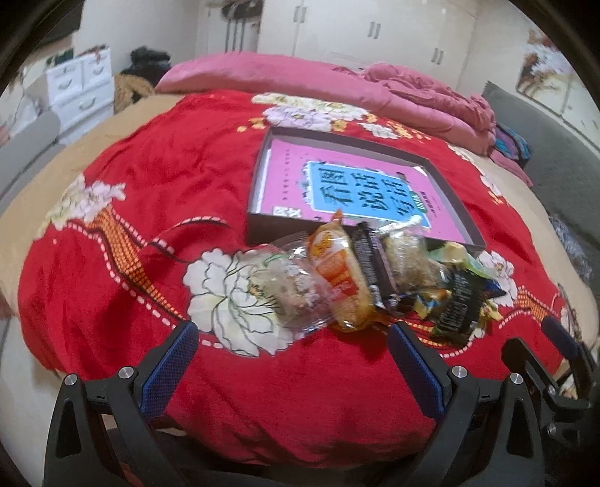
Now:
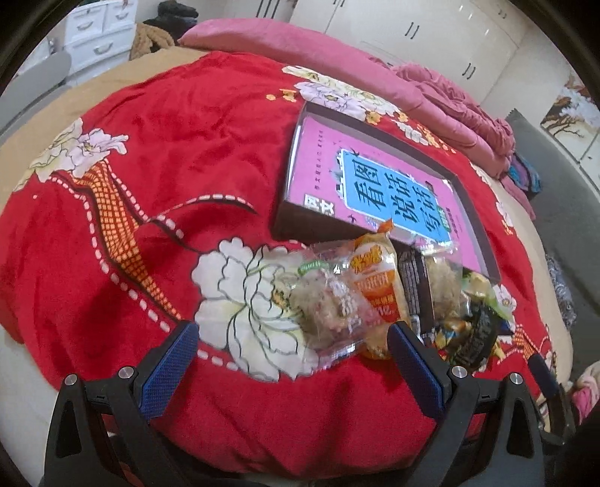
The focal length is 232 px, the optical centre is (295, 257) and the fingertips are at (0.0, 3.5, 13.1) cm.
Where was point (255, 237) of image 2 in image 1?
[231, 246]
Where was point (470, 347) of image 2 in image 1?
[452, 312]
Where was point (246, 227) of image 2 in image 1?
[223, 239]
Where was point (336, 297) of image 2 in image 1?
[290, 277]
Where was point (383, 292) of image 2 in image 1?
[340, 270]
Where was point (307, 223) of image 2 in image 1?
[276, 229]
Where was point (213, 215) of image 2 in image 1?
[196, 233]
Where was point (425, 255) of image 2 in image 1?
[378, 232]
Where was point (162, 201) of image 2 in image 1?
[157, 229]
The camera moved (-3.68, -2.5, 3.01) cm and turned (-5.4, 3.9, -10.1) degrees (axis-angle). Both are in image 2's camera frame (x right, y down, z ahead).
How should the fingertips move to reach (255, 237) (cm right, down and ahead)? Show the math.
Same point in image 1: (231, 246)
Lens distortion: small
Without the rotation = (231, 246) rotated by (5.4, -3.9, 10.1) degrees = (218, 211)
Shift in x = 218 - 255 = -37 px
Pixels from centre = 218 - 295 = -77 px
Depth = (focal length · move right - pixels from centre · move ahead) / shift = (232 · (-3.68) - (-77) · 3.01) / (-37) = (-853.76 - (-231.77)) / (-37) = -621.99 / (-37) = 16.8 cm
Right of the camera = (x - centre x) · depth / focal length = (255 - 295) · 16.8 / 232 = -2.9 cm
Down from the camera = (y - centre y) · depth / focal length = (237 - 257) · 16.8 / 232 = -1.4 cm
Offset = (right, down, depth) - fingertips = (-2.9, -1.4, 16.8) - (0.0, 3.5, 13.1) = (-2.9, -4.9, 3.7) cm
Between the fingers? no
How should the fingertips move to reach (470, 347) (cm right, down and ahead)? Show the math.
Same point in image 1: (452, 312)
Lens distortion: too large to triangulate
Depth by eye ≈ 14.9 cm
Right of the camera ≈ 15.4 cm
Down from the camera ≈ 8.0 cm
Offset = (right, down, depth) - fingertips = (15.4, 8.0, 14.9) - (0.0, 3.5, 13.1) = (15.4, 4.5, 1.8) cm
Between the fingers? no
